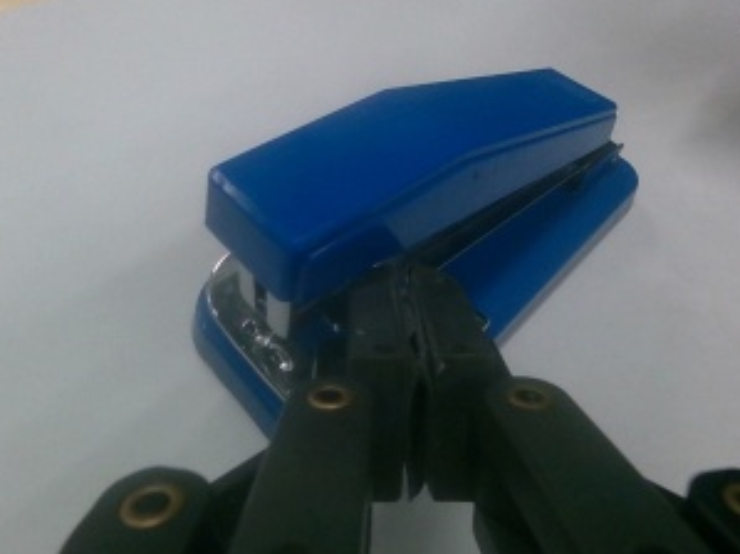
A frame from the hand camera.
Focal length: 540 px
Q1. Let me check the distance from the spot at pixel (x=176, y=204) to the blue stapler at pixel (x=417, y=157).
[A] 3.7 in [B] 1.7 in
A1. A

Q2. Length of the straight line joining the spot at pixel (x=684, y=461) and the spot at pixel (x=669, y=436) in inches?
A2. 0.2 in

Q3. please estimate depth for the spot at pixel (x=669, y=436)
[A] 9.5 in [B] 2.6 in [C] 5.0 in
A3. C

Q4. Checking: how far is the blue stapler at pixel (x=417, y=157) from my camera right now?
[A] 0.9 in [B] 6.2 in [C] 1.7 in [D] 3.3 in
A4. D

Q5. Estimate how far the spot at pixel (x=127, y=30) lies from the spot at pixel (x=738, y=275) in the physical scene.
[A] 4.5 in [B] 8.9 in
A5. B

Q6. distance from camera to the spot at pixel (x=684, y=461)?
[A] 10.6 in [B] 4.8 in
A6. B

